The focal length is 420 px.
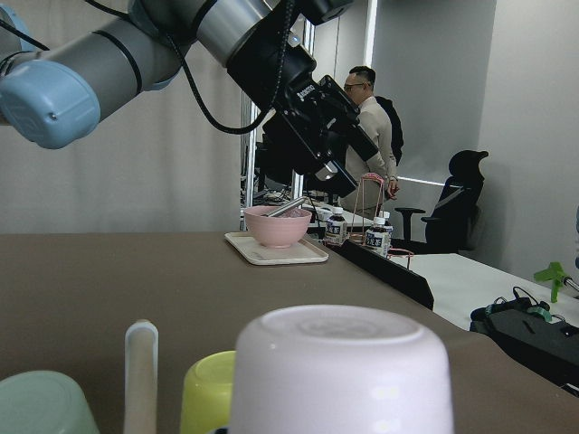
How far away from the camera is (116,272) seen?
2.959ft

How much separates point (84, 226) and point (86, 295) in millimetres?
1087

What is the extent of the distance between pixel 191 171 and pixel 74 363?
54.65 inches

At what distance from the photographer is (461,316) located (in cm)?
104.1

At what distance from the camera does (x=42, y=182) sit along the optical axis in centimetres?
165.7

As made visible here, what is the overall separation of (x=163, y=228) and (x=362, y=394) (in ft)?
6.117

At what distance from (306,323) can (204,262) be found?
0.936m

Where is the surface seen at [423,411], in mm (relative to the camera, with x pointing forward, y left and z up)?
(91, -29, -43)

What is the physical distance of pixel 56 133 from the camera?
37.0 cm

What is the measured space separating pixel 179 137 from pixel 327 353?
184.7cm

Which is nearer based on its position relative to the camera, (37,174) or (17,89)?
(17,89)

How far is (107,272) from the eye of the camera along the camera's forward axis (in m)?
0.898

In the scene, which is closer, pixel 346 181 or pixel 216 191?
pixel 346 181

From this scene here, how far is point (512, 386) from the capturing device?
55.0cm

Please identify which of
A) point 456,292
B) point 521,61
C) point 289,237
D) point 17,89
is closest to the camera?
point 17,89

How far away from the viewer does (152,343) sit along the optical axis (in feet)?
0.843

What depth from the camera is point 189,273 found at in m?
0.925

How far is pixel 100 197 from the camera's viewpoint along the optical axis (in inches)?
68.77

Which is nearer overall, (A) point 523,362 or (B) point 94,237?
(A) point 523,362

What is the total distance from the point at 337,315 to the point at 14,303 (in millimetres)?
784

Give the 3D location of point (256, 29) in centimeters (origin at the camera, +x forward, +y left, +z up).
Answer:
(39.6, 3.2, 17.7)

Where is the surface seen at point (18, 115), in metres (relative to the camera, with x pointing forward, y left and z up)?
(0.372, 0.243, 0.090)

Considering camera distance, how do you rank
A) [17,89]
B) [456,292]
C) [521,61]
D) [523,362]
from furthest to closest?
[521,61] > [456,292] > [523,362] > [17,89]
